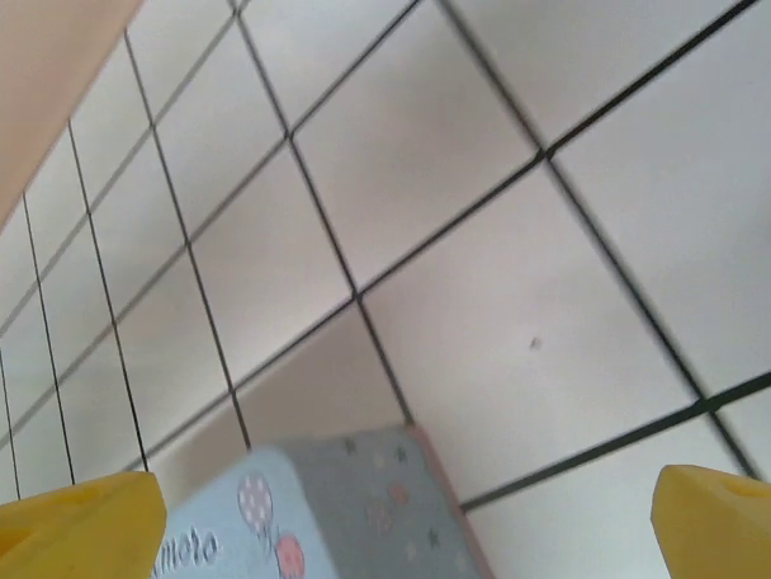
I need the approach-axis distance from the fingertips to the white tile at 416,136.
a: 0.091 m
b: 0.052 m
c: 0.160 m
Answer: c
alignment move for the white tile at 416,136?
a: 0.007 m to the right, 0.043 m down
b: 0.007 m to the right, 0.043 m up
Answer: b
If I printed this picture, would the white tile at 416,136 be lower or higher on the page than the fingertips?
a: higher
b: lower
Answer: a
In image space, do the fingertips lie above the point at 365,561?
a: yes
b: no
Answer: a
